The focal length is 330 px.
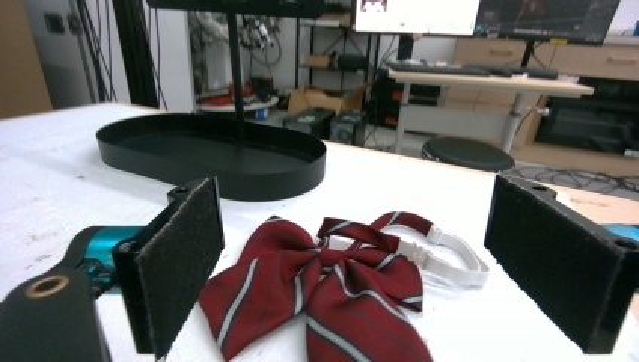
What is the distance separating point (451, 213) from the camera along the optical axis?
0.32 m

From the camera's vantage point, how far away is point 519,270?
0.09m

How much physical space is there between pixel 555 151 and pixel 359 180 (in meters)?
2.56

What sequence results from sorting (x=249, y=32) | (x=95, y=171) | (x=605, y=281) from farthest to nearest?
(x=249, y=32) > (x=95, y=171) > (x=605, y=281)

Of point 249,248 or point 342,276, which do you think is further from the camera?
point 249,248

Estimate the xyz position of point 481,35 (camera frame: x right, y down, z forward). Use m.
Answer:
(0.835, -0.746, 1.674)

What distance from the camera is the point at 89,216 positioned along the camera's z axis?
0.28m

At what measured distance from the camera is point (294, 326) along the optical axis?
0.19 m

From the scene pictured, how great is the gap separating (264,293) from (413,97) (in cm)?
258.5

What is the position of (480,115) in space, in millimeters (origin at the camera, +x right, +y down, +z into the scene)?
(926, -375, 1878)

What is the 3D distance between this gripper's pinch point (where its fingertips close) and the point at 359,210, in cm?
20.9

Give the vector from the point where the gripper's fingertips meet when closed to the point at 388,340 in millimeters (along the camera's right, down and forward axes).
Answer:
(27, 77, 58)

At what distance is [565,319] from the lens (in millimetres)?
72

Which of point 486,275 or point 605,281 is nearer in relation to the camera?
point 605,281

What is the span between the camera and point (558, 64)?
83.58 inches

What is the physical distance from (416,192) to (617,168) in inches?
105.05

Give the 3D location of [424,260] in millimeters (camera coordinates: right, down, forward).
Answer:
(75, 57, 234)

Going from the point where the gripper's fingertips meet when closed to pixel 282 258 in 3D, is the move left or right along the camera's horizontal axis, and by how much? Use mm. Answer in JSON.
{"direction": "left", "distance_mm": 34}

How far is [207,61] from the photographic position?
3.21 meters

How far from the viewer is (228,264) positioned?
23.8 centimetres

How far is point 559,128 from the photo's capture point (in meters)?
2.31

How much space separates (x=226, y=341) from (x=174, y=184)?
21.8 centimetres

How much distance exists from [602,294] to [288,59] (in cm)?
372.3

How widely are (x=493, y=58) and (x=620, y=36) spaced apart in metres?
0.68

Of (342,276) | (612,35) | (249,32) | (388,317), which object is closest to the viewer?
(388,317)

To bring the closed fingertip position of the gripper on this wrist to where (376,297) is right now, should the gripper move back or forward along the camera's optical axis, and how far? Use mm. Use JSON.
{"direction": "forward", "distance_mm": 81}

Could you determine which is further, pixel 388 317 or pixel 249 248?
pixel 249 248
